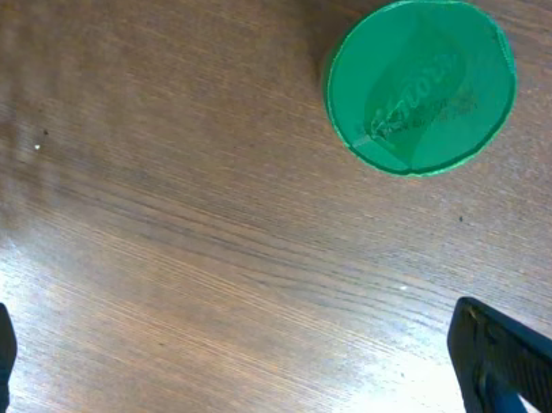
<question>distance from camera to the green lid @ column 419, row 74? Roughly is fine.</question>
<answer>Somewhere near 16 cm.</answer>
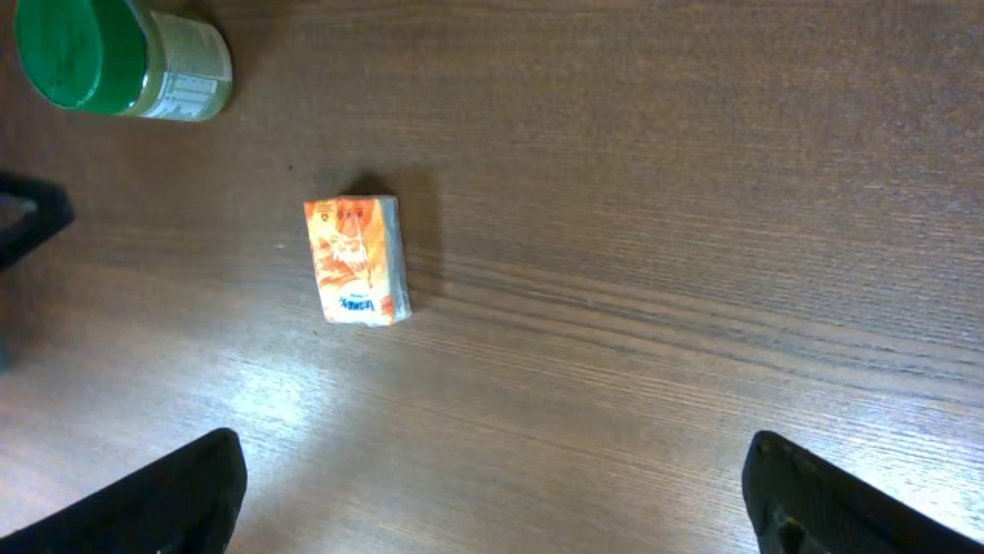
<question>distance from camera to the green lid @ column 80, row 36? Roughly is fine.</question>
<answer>Somewhere near 25 cm.</answer>
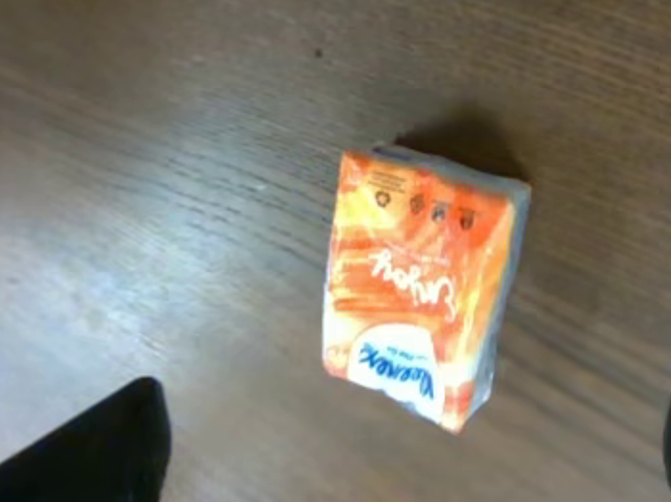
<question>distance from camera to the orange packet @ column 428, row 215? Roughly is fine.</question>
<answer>Somewhere near 17 cm.</answer>
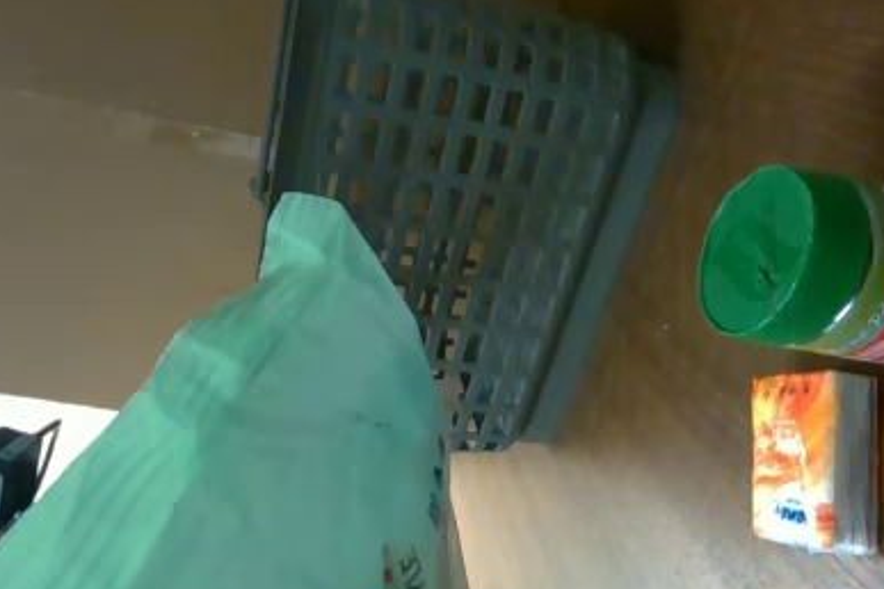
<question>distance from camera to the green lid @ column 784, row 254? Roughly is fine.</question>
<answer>Somewhere near 26 cm.</answer>
